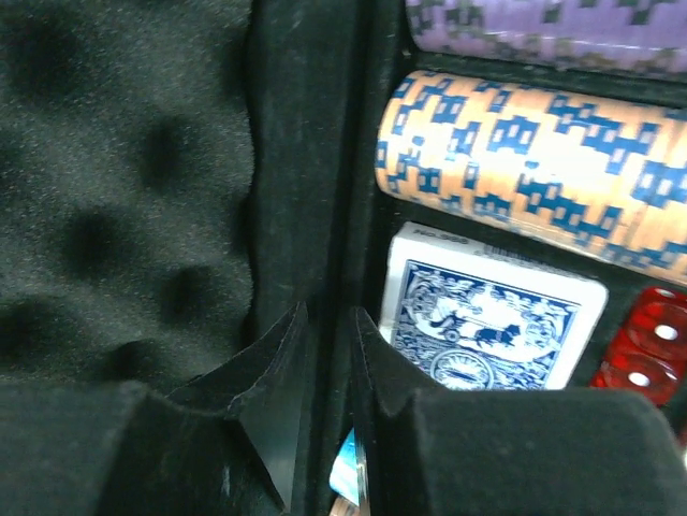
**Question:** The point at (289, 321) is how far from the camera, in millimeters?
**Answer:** Estimated at 124 millimeters.

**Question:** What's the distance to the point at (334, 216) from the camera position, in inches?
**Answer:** The point at (334, 216) sits about 5.5 inches away.

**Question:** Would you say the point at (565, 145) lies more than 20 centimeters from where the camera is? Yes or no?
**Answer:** No

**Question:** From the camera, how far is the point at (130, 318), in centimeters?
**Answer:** Around 14.0 centimeters.

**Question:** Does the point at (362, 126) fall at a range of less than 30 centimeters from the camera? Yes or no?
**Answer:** Yes

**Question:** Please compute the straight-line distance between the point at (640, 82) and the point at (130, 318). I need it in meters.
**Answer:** Just about 0.160 meters.

